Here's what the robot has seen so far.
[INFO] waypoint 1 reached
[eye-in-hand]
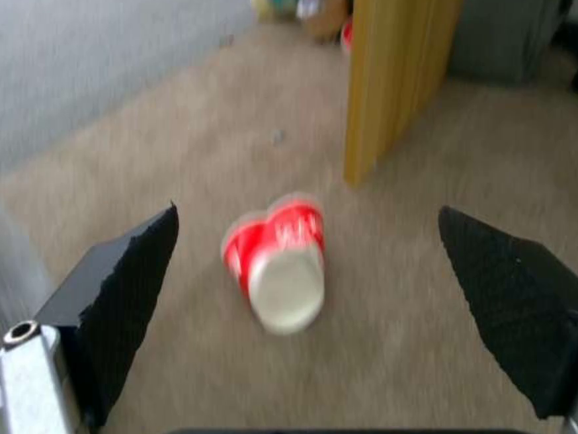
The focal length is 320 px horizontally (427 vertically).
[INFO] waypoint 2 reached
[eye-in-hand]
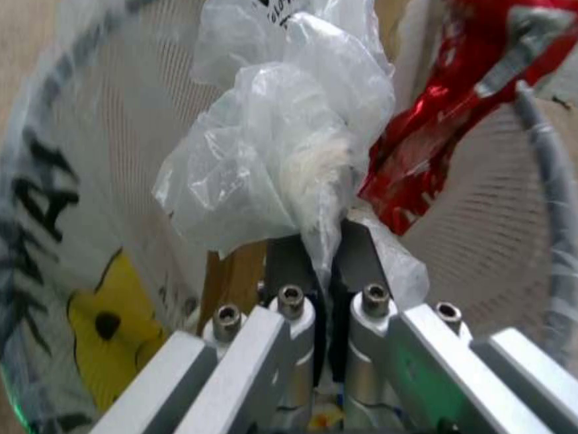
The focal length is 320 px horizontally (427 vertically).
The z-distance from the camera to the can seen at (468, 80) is 5.4 inches.
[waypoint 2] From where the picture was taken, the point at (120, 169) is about 6.8 inches away.
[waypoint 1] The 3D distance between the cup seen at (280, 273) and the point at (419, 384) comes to 7.0 inches.
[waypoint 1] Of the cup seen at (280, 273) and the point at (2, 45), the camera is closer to the cup seen at (280, 273).
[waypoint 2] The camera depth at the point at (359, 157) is 4.6 inches.
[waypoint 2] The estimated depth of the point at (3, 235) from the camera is 4.4 inches.
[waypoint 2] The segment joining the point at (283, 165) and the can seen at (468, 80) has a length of 3.5 inches.
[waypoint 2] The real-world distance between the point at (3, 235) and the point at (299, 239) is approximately 4.2 inches.
